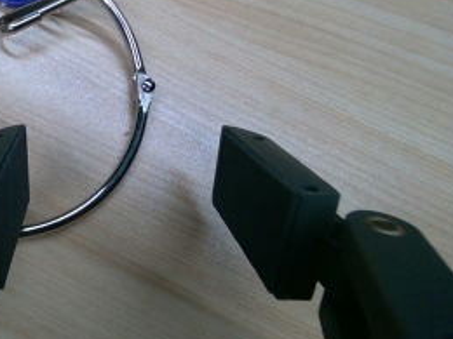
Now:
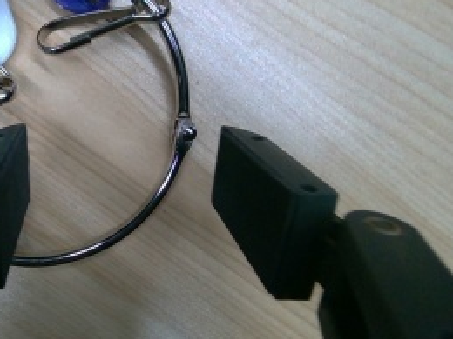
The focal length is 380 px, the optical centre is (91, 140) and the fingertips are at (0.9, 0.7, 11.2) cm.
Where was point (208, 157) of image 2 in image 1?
[170, 112]
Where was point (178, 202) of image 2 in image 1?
[150, 158]
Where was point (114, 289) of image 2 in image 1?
[96, 259]
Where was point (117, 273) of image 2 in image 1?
[98, 240]
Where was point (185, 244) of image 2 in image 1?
[166, 199]
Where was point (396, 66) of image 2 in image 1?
[302, 14]
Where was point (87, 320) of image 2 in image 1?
[72, 301]
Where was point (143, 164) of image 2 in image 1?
[107, 126]
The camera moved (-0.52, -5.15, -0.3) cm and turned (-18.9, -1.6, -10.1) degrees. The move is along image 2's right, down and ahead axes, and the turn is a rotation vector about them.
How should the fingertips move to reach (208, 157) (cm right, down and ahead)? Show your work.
Same point in image 1: (170, 112)
Lens distortion: small
With the camera's turn undone = (170, 112) rotated by (18.9, 1.6, 10.1) degrees = (203, -5)
Parallax in y = -5 − 157 = -162 px
Pixels from centre = -5 − 140 = -145 px
Depth = (focal length × move down − pixels from centre × move ahead) / parallax = (380 × (-5.15) − (-145) × (-0.3)) / (-162) = (-1957 − 43.5) / (-162) = -2000.5 / (-162) = 12.3 cm
Right of the camera = (x − centre x) × depth / focal length = (208 − 91) × 12.3 / 380 = 3.8 cm
Down from the camera = (y − centre y) × depth / focal length = (157 − 140) × 12.3 / 380 = 0.6 cm
From the fingertips = (right, down, depth) − fingertips = (3.8, 0.6, 12.3) − (0.9, 0.7, 11.2) = (2.9, -0.1, 1.1) cm
Between the fingers? maybe
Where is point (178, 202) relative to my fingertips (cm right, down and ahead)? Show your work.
Same point in image 1: (150, 158)
Lens distortion: small
With the camera's turn undone = (150, 158) rotated by (18.9, 1.6, 10.1) degrees = (170, 42)
Parallax in y = 42 − 202 = -160 px
Pixels from centre = 42 − 140 = -98 px
Depth = (focal length × move down − pixels from centre × move ahead) / parallax = (380 × (-5.15) − (-98) × (-0.3)) / (-160) = (-1957 − 29.4) / (-160) = -1986.4 / (-160) = 12.4 cm
Right of the camera = (x − centre x) × depth / focal length = (178 − 91) × 12.4 / 380 = 2.8 cm
Down from the camera = (y − centre y) × depth / focal length = (202 − 140) × 12.4 / 380 = 2.0 cm
From the fingertips = (right, down, depth) − fingertips = (2.8, 2.0, 12.4) − (0.9, 0.7, 11.2) = (1.9, 1.3, 1.2) cm
Between the fingers? maybe
